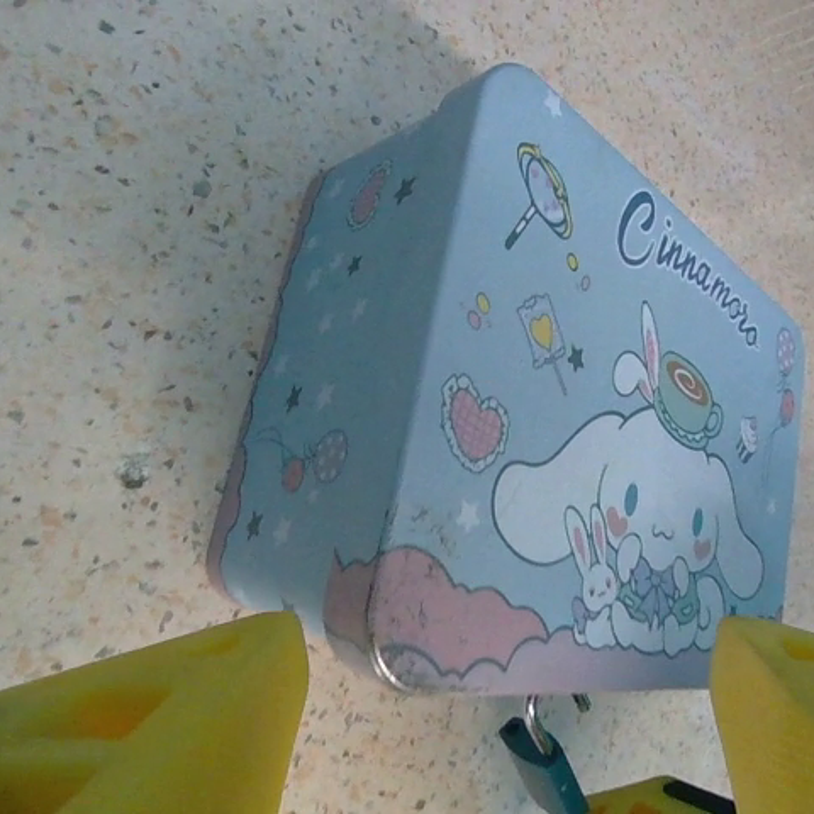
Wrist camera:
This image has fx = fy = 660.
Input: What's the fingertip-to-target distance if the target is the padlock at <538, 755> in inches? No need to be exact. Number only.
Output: 5
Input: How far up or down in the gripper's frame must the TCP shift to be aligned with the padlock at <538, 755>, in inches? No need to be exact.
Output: down: 4
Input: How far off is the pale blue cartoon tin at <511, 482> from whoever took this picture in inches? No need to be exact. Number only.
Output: 5
